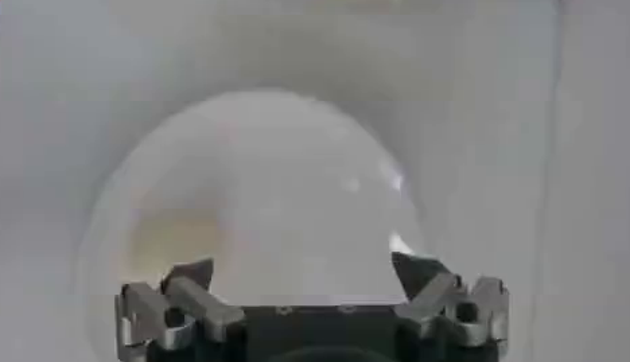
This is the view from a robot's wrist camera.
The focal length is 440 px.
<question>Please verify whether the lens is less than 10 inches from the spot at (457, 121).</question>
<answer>no</answer>
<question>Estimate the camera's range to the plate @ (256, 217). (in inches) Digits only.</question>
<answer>15.7</answer>
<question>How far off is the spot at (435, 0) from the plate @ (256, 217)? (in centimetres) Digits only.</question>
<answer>31.2</answer>
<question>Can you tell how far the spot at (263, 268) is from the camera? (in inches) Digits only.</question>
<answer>15.8</answer>
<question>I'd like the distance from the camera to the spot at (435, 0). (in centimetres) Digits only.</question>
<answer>48.8</answer>
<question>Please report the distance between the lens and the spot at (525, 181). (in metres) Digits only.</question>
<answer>0.542</answer>
